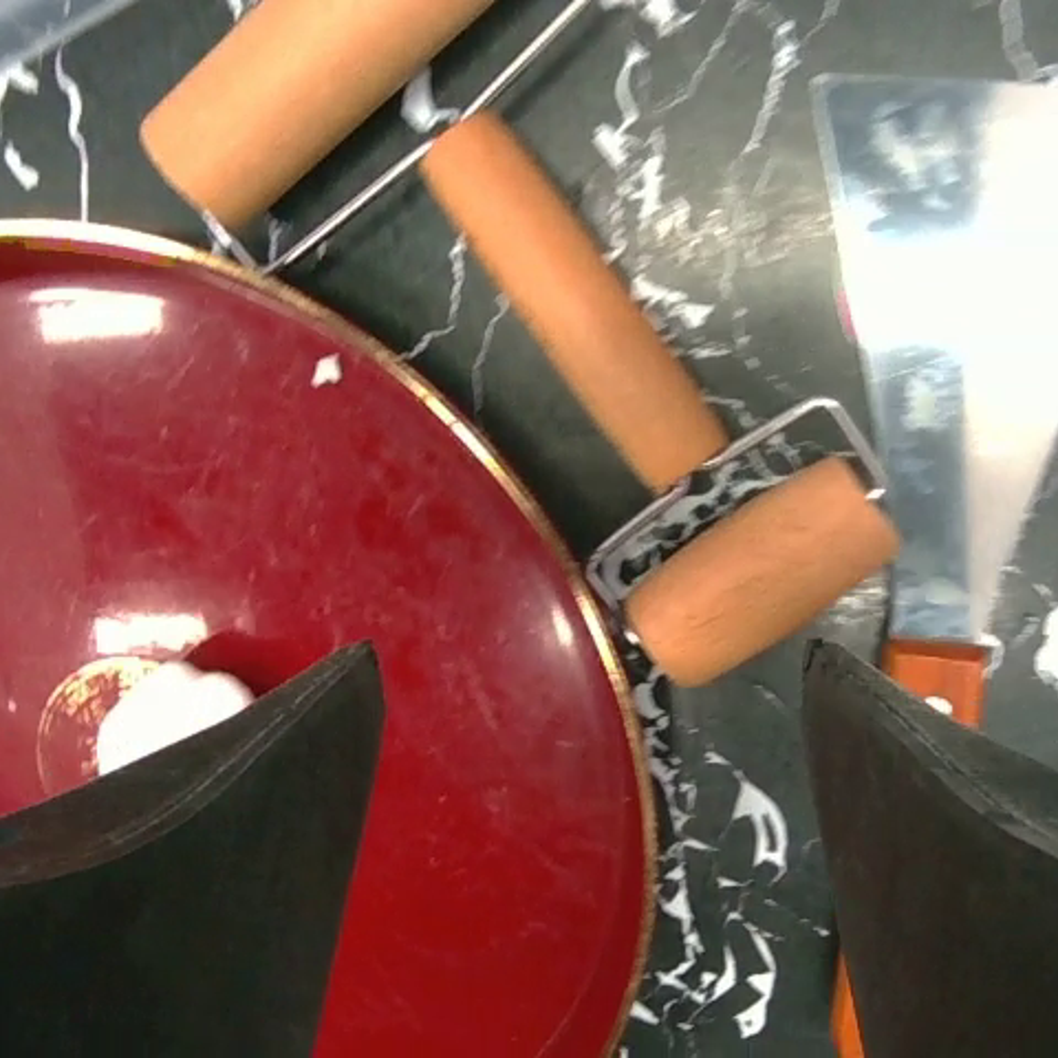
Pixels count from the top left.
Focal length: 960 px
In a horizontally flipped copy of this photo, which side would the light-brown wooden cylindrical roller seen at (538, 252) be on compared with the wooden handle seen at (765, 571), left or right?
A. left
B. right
B.
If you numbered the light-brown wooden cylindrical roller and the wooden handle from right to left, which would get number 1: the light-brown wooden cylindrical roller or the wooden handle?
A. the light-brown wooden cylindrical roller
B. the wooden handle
B.
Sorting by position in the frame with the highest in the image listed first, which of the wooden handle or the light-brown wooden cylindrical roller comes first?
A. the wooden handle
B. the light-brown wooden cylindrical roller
B.
